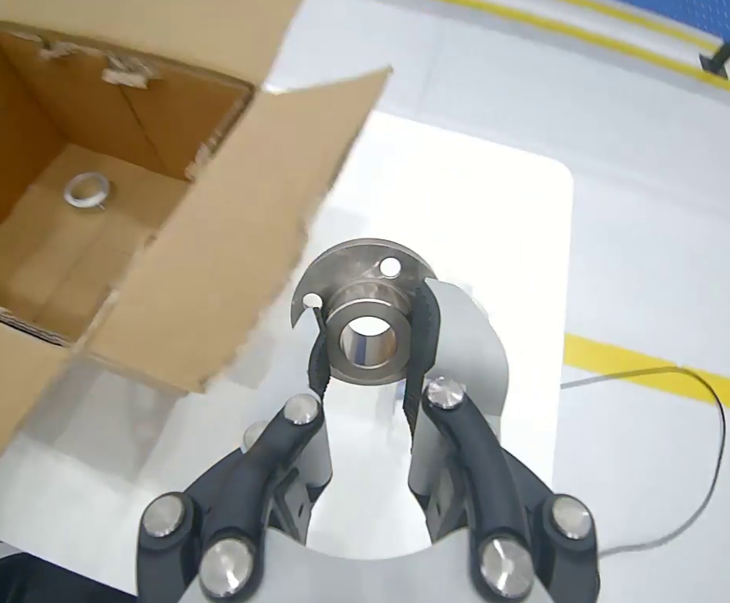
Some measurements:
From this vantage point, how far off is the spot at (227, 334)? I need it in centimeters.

~21.1 centimeters.

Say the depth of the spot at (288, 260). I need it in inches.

~8.5 inches.

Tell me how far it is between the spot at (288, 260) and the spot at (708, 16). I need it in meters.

~2.437 meters.

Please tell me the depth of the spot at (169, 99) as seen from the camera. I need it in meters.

~0.354 meters.

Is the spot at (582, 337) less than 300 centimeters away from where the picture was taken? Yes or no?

Yes.

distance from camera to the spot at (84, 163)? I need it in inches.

~18.5 inches.

